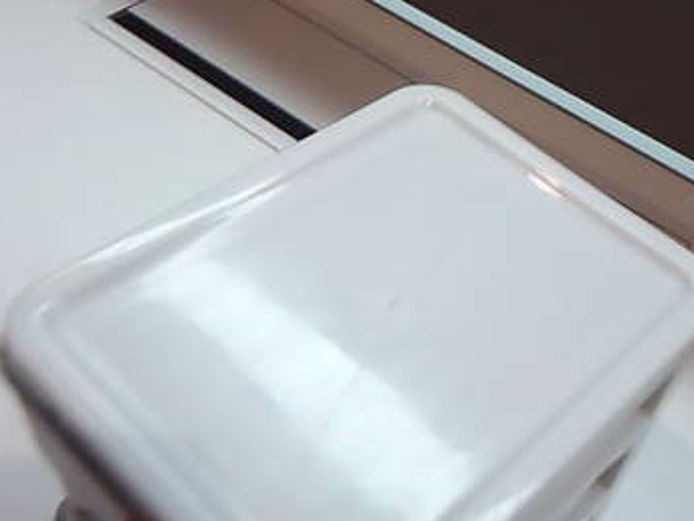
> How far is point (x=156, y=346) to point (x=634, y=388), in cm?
12.8 cm
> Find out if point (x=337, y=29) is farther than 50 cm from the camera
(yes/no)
Yes
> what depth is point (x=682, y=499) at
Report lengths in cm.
39.6 cm
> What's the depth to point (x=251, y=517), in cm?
21.5 cm
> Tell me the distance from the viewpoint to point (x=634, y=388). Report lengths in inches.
9.6 in
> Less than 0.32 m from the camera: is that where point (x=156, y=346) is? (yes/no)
Yes
